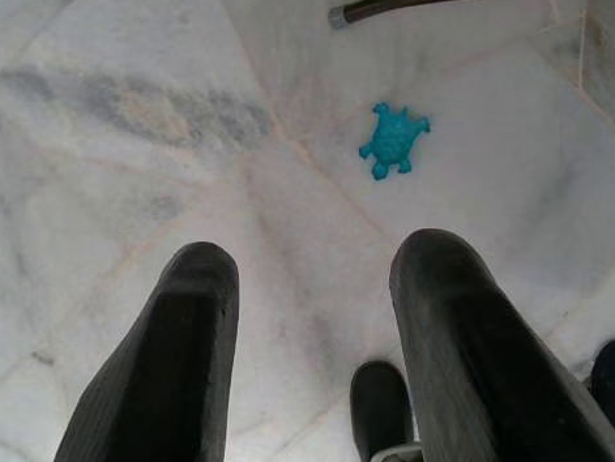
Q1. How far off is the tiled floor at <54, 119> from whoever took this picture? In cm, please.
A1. About 70 centimeters.

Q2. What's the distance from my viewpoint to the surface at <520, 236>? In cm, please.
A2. About 65 centimeters.

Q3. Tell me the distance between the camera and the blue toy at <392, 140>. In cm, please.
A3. About 66 centimeters.

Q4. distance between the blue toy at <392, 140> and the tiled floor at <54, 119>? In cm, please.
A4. About 45 centimeters.

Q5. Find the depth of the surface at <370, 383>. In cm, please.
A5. About 63 centimeters.

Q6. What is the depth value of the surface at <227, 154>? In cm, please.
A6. About 68 centimeters.

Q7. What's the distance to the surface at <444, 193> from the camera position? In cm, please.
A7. About 65 centimeters.

